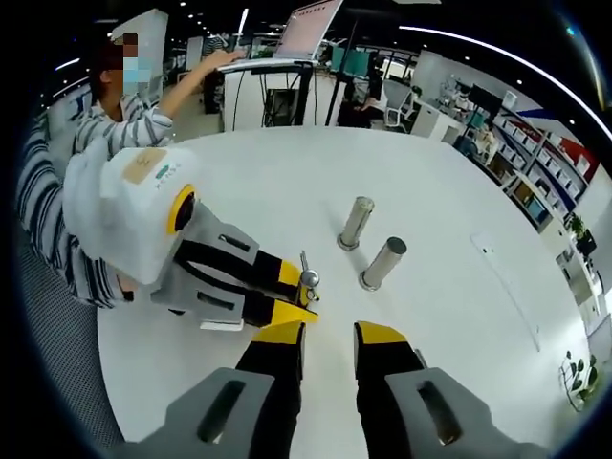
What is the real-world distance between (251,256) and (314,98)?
2060 mm

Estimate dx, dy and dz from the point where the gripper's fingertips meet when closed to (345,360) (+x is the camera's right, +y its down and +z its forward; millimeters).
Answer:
(20, 49, 25)

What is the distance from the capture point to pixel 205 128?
2.070 metres

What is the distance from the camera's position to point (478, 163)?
2766 millimetres

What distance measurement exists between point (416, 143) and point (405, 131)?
3.033 metres

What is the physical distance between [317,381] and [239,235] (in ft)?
0.446

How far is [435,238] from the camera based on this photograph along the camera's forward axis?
0.911 feet

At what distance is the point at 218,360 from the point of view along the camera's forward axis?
0.426 ft

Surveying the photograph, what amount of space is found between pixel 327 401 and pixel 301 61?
0.624 m

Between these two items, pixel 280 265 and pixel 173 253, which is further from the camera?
pixel 280 265

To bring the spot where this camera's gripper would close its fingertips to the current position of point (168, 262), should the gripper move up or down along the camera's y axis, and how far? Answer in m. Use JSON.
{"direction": "up", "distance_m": 0.044}

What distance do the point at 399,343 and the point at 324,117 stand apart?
7.094ft

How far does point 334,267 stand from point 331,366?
0.341 ft

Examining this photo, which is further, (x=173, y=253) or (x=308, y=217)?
(x=308, y=217)

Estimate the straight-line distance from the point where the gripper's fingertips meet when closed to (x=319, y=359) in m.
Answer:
0.050

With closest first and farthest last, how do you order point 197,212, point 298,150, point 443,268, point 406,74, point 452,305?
1. point 197,212
2. point 452,305
3. point 443,268
4. point 298,150
5. point 406,74

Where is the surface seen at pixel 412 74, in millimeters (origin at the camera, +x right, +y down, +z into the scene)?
(2555, -4307, 3723)

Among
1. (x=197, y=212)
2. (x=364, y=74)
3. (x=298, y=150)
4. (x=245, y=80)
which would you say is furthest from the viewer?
(x=245, y=80)

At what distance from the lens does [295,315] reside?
5.76 inches

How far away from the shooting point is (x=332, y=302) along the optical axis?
0.615 feet

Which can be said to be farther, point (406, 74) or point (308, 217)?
point (406, 74)

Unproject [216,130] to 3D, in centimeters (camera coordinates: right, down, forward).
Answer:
(-124.4, -127.4, 203.7)

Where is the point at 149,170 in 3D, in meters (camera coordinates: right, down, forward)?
(-0.076, -0.029, 0.064)

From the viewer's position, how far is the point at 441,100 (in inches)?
129.42

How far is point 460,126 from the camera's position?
2655 millimetres

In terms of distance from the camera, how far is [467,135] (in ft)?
8.901

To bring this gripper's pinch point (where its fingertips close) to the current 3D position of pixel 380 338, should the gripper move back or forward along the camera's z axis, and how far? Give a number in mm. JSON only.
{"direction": "back", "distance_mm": 42}
